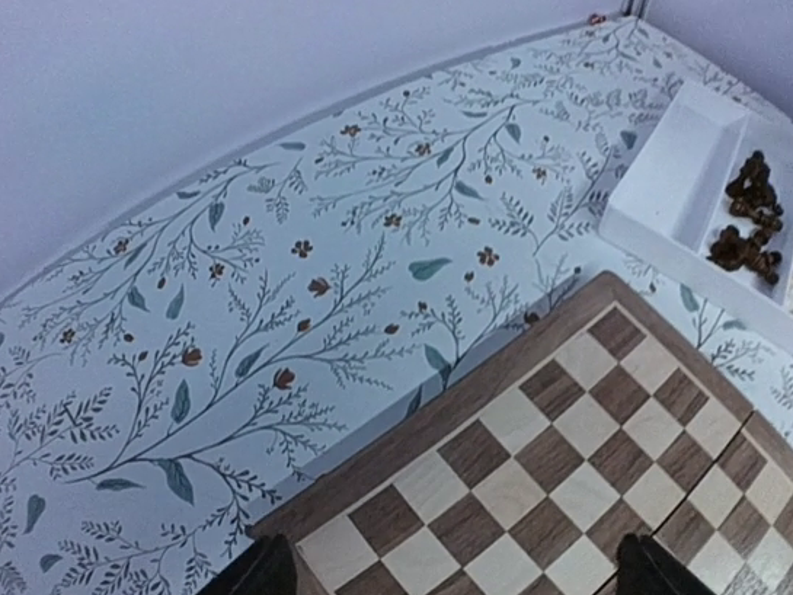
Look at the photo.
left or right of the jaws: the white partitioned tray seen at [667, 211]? right
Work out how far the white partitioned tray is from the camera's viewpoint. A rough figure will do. 40 cm
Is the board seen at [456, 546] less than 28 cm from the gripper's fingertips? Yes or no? yes
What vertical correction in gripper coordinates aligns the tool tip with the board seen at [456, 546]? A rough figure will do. down 13 cm
